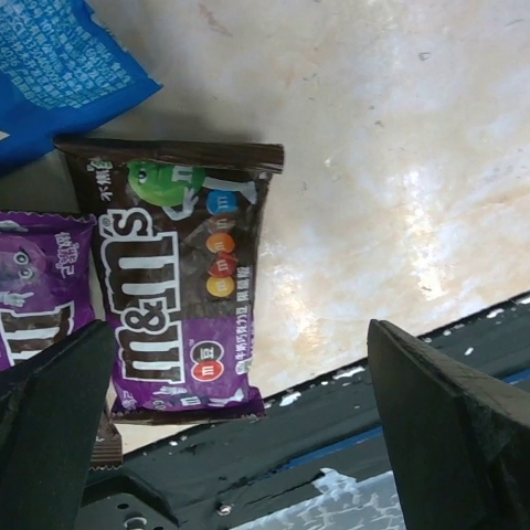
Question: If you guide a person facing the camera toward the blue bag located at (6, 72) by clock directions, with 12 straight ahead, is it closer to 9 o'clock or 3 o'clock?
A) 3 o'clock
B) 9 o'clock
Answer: A

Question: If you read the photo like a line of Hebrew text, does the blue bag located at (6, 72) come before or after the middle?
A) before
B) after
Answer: B

